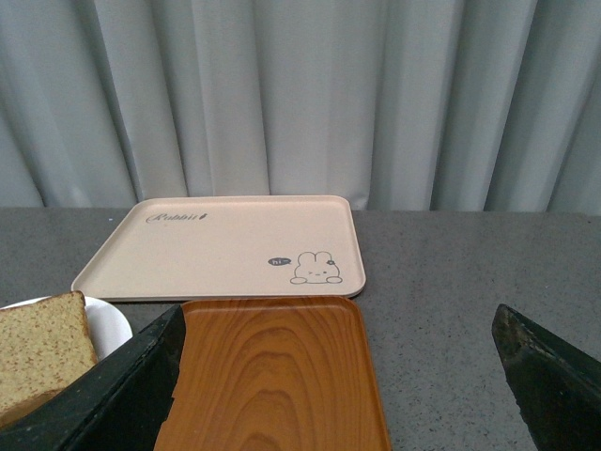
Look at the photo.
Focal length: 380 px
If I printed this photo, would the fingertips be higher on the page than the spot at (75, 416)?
Yes.

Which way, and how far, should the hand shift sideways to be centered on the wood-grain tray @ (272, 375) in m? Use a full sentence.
The left/right gap between the gripper fingers and the wood-grain tray @ (272, 375) measures 0.036 meters to the left.

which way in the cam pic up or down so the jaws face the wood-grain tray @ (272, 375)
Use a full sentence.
As shown by the wrist cam, the gripper reaches the wood-grain tray @ (272, 375) in aim by moving down.

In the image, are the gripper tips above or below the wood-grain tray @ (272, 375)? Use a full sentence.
The gripper tips appear above the wood-grain tray @ (272, 375) in the image.

